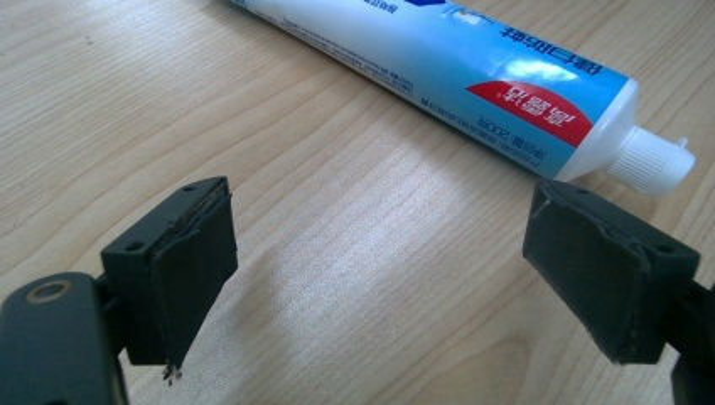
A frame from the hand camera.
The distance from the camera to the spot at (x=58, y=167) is 5 in.
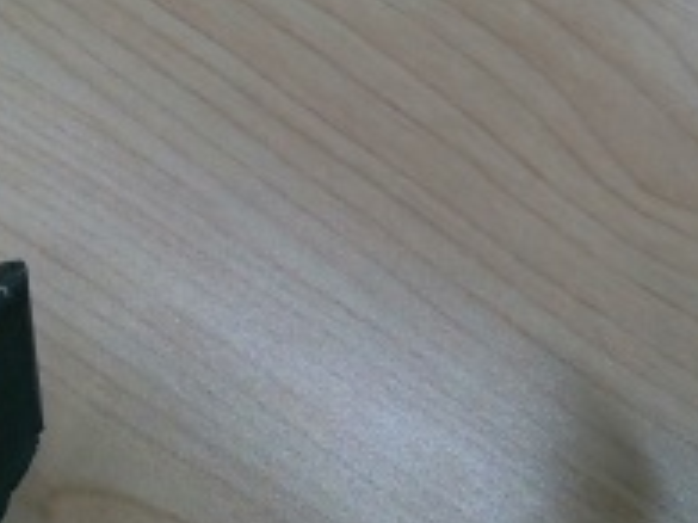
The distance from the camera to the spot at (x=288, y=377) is 4 in.
